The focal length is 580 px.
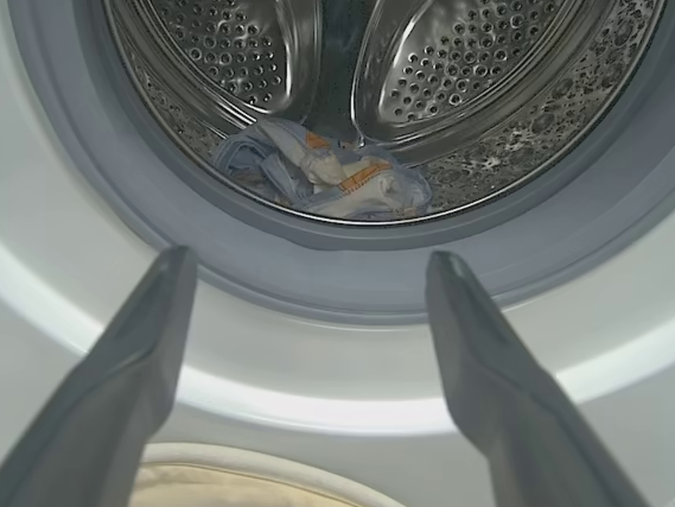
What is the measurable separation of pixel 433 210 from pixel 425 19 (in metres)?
0.28

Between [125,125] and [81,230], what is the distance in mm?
63

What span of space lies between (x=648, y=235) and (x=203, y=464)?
0.30 metres

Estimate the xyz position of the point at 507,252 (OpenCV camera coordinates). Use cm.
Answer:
(9.7, -0.1, 34.4)

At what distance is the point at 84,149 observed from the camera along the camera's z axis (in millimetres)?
277

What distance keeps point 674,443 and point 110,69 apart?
417 mm

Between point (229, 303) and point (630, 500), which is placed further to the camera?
point (229, 303)

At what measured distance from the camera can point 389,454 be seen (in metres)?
0.41

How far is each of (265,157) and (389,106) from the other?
8.32 inches

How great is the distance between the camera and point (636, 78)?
0.30m

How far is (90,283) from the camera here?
33.6 centimetres

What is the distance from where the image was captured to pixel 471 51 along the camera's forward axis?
0.61m

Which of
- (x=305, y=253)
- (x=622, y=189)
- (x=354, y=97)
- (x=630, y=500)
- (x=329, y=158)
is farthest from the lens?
(x=354, y=97)

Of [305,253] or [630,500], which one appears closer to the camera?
[630,500]

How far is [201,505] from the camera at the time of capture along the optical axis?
0.40m

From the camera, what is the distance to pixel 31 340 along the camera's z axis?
1.108 feet

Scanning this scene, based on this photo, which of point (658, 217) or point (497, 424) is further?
point (658, 217)

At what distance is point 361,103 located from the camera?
0.65 meters

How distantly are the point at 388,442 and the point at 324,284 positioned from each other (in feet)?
0.39

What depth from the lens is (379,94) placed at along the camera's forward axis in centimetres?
63.9

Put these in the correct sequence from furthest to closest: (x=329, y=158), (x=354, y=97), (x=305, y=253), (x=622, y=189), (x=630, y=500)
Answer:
(x=354, y=97), (x=329, y=158), (x=305, y=253), (x=622, y=189), (x=630, y=500)

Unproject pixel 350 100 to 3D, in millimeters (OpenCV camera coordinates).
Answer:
(13, -171, 644)

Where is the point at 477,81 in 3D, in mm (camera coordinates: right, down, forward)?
(150, -186, 624)
